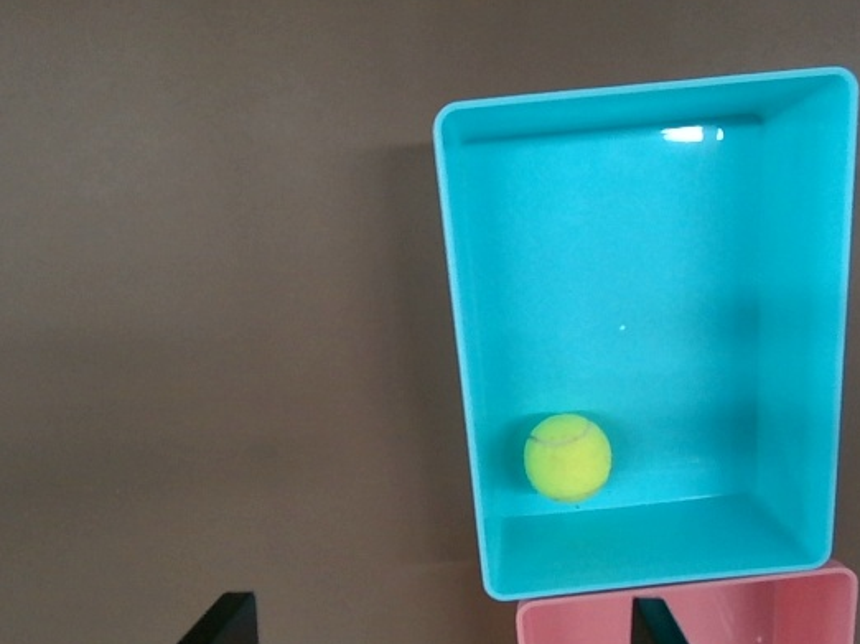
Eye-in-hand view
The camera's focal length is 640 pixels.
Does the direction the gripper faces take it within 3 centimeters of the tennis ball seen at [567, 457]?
No.

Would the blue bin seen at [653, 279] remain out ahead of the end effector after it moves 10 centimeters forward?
Yes.

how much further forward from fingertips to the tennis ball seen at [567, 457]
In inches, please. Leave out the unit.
11.7

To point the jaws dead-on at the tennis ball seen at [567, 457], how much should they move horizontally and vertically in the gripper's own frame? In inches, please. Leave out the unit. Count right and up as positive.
(2.7, -1.2)

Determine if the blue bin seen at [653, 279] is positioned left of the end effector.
No.

